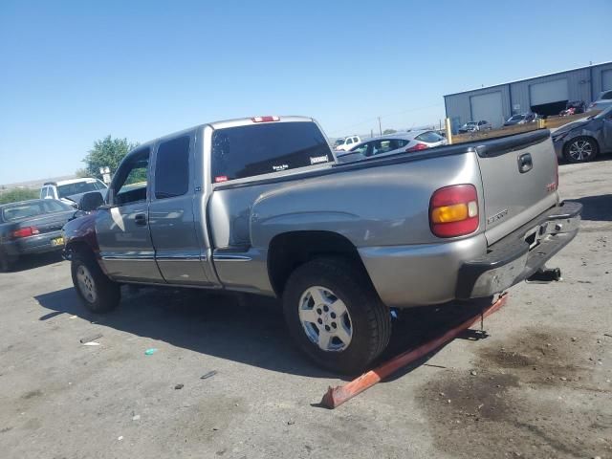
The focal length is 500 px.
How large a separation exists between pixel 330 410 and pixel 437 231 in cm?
134

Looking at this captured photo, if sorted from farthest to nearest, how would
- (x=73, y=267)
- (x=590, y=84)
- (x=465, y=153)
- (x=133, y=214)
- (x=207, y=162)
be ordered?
(x=590, y=84), (x=73, y=267), (x=133, y=214), (x=207, y=162), (x=465, y=153)

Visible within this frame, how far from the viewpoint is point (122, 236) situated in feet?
17.6

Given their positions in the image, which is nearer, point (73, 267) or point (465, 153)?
point (465, 153)

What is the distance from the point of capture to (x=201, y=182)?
4289 mm

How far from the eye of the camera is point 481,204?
2.99m

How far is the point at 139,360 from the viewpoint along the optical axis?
4.62m

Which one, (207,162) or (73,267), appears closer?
(207,162)

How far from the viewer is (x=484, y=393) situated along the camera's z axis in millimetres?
3154

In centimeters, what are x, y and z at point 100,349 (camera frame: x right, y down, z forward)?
(-210, 123, 509)

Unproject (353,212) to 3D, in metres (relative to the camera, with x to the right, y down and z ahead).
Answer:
(0.30, -0.11, 3.16)

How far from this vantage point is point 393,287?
123 inches

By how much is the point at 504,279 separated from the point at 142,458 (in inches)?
95.1

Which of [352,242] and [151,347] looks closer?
[352,242]

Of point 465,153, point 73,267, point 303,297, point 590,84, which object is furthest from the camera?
point 590,84

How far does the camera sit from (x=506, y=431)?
8.95 feet

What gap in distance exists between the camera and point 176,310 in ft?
19.9

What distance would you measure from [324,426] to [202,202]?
83.1 inches

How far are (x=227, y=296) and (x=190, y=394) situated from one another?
8.40 feet

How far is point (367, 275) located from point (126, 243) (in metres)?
3.04

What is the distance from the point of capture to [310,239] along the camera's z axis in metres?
3.62

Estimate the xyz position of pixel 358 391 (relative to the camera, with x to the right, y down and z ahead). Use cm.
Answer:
(35, 108, 331)

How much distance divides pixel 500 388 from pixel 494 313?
1.35 meters
